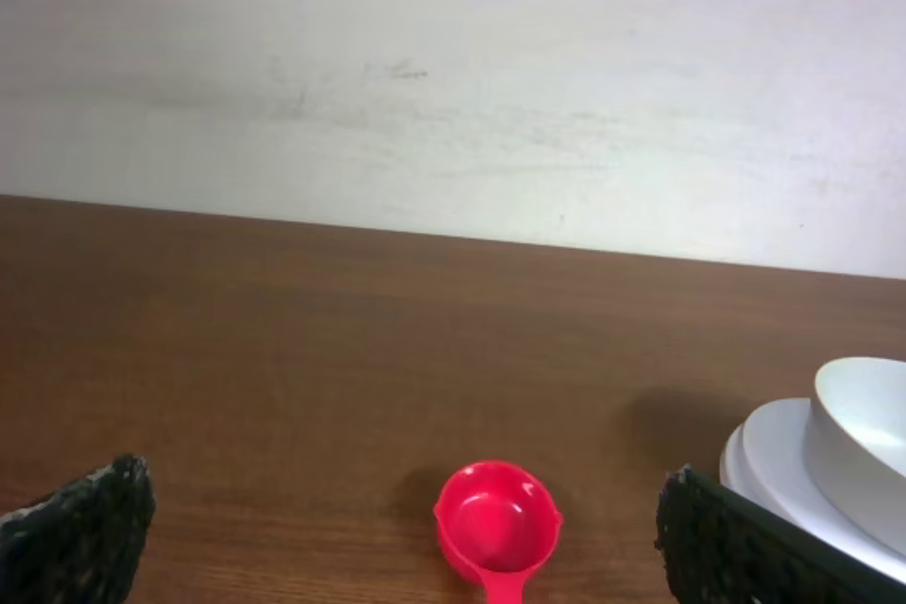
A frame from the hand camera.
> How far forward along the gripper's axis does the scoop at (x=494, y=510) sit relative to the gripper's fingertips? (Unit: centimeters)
14.4 cm
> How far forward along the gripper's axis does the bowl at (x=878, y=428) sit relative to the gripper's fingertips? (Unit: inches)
6.9 in
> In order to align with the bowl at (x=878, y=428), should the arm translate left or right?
right
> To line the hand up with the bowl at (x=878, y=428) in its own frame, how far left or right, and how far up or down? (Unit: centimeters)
26.6 cm to the right, 12.9 cm down
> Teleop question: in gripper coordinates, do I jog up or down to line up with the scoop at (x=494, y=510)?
down
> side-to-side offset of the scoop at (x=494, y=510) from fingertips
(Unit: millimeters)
43 mm to the right
